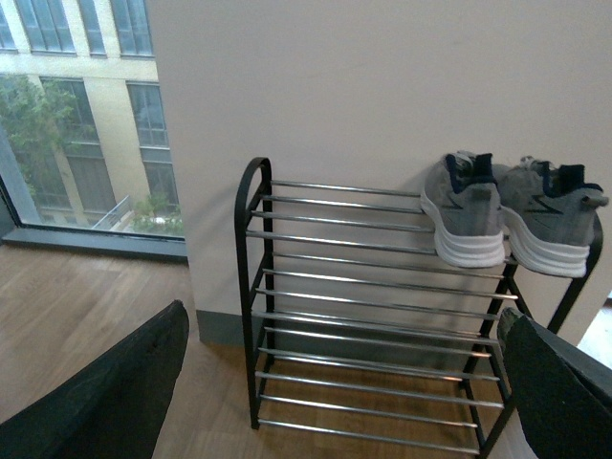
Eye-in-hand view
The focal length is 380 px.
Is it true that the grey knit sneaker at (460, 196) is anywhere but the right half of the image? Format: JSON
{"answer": "no"}
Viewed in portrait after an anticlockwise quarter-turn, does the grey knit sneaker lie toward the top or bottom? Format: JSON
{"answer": "top"}
